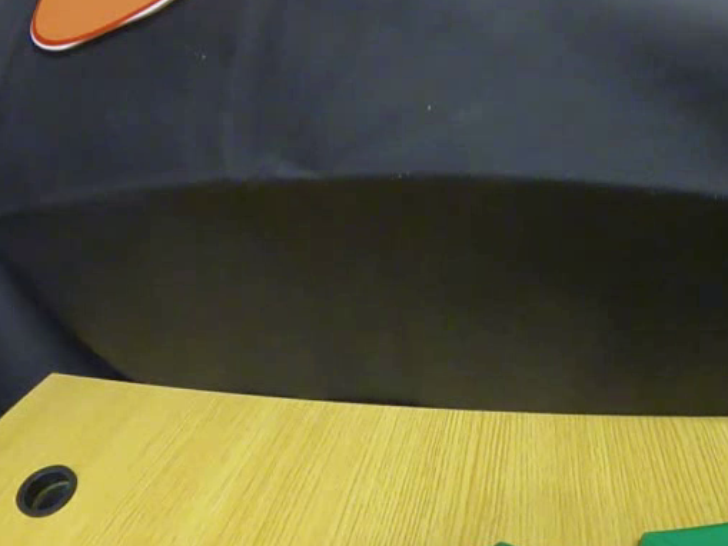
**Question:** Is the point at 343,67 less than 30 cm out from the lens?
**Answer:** yes

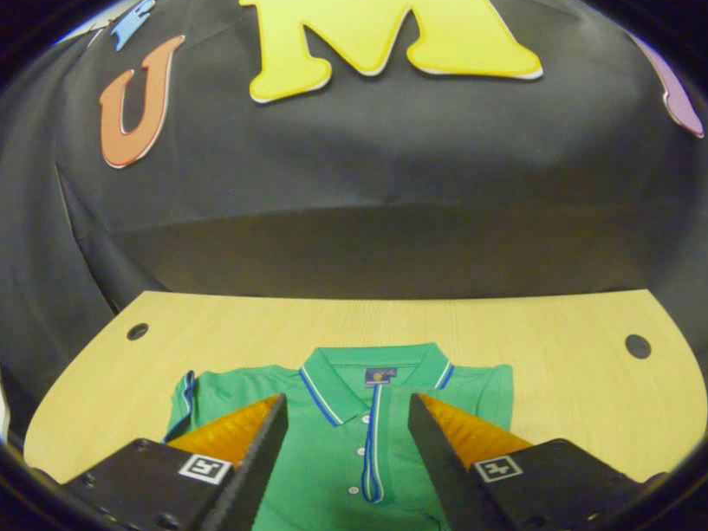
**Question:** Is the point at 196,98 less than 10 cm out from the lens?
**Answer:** no

